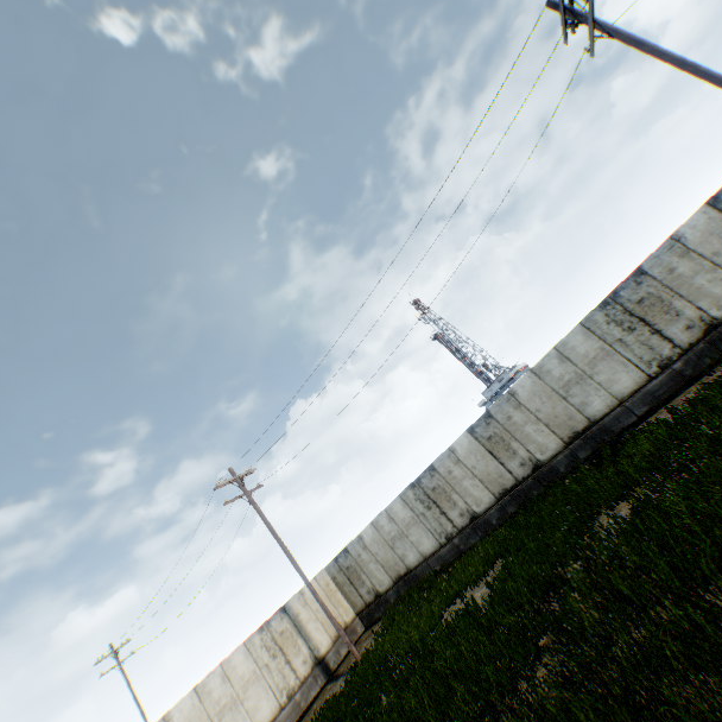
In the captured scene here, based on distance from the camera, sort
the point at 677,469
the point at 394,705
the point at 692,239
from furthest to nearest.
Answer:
the point at 692,239 > the point at 394,705 > the point at 677,469

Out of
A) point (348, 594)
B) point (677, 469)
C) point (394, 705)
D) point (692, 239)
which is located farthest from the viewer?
point (348, 594)

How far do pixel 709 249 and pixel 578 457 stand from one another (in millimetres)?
7958

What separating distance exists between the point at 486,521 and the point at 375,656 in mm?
6637

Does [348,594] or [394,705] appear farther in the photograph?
[348,594]

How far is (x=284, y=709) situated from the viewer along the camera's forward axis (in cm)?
1565

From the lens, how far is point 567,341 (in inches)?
558

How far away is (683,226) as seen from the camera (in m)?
12.2

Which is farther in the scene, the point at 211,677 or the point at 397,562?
the point at 397,562

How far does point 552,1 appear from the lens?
384 inches

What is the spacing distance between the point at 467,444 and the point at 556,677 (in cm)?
1104

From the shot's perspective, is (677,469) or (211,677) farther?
(211,677)

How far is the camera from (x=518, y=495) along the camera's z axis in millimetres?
15591

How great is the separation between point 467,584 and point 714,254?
13.3m

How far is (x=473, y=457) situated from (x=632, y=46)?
547 inches

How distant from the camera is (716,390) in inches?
380

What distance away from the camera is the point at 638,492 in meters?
8.61

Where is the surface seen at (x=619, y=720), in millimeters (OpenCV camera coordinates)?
(2991, 4154, 4468)

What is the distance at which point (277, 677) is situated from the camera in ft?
53.7

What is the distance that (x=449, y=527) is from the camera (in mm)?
17317

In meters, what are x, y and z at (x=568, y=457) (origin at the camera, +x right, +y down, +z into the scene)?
(7.86, 3.66, 14.51)

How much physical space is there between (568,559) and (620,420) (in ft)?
25.0

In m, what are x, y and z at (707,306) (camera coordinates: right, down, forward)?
(10.93, -1.71, 12.07)
